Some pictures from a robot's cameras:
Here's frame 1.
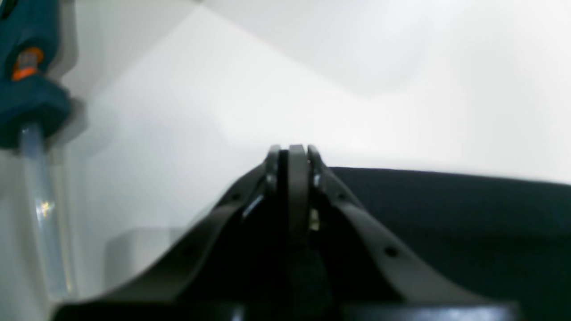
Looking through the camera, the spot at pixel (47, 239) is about 153 mm away.
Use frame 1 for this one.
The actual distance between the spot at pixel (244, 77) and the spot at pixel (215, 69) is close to 24 mm.
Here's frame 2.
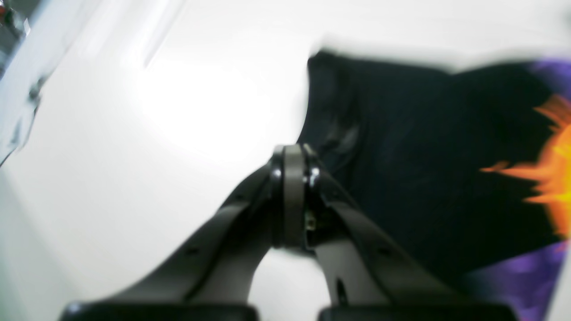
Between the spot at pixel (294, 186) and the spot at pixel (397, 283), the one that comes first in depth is the spot at pixel (397, 283).
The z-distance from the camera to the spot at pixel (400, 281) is 53 mm.
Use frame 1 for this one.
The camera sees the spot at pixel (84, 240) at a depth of 161 mm.
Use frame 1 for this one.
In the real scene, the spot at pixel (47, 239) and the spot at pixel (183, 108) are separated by 121 mm, point to point.
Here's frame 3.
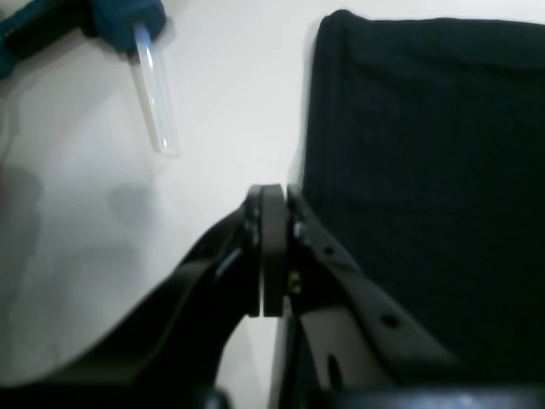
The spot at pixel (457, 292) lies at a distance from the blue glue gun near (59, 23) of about 362 mm.
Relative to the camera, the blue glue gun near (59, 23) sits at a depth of 240 mm.
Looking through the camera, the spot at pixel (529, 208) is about 220 mm away.
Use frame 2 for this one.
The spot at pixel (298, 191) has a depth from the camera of 96 mm.
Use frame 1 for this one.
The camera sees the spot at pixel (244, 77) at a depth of 188 mm.
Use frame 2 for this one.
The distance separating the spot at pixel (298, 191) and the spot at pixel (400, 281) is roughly 50 mm.
